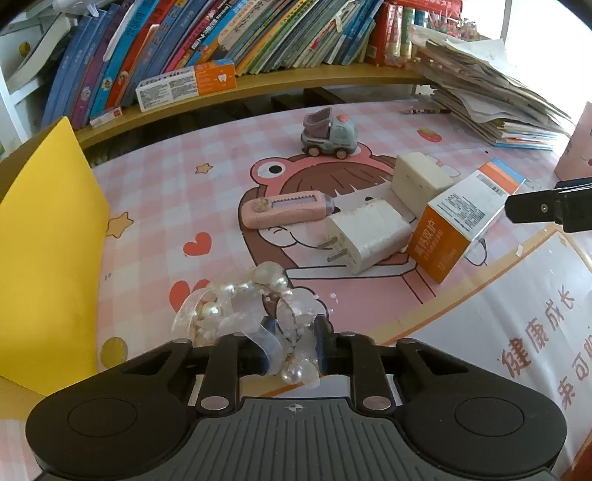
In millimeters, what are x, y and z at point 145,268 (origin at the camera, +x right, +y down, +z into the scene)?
(-123, 10, 200)

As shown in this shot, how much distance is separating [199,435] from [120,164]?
0.37 meters

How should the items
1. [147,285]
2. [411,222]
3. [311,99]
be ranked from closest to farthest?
[147,285] → [411,222] → [311,99]

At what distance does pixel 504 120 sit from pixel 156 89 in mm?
512

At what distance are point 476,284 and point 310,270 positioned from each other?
136 mm

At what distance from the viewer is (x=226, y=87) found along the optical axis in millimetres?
336

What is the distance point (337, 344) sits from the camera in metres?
0.10

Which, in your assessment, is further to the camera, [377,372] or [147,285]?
[147,285]

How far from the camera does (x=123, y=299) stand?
0.18 meters

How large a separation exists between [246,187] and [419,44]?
43.6 cm

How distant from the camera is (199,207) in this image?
24.2 cm

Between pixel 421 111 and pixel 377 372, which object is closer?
pixel 377 372

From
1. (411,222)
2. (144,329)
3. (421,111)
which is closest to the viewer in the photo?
(144,329)

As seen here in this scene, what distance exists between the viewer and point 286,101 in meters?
0.56

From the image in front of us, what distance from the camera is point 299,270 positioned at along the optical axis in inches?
7.83

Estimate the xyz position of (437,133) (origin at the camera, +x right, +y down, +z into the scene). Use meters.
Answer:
(0.205, -0.179, 0.338)

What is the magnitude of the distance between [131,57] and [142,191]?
0.24m

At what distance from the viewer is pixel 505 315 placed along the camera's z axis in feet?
0.55

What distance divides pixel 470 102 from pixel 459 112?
0.08 metres

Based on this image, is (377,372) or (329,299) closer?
(377,372)

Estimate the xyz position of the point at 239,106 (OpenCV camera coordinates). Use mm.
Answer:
(-128, -329, 538)

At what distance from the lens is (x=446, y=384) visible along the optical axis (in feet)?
0.20

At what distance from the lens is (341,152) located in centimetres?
27.8
